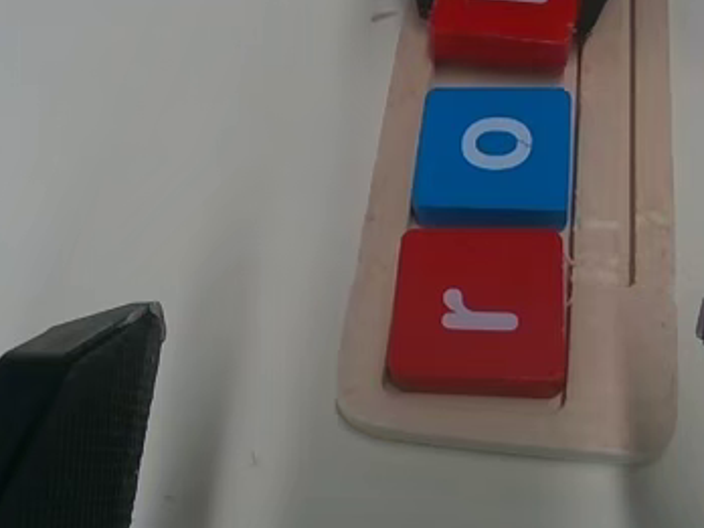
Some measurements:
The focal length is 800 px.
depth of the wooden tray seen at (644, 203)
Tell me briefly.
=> 15.0 centimeters, roughly.
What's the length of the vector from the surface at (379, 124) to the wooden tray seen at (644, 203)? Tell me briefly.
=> I get 6.1 centimeters.
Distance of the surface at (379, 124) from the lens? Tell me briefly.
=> 17.9 centimeters.
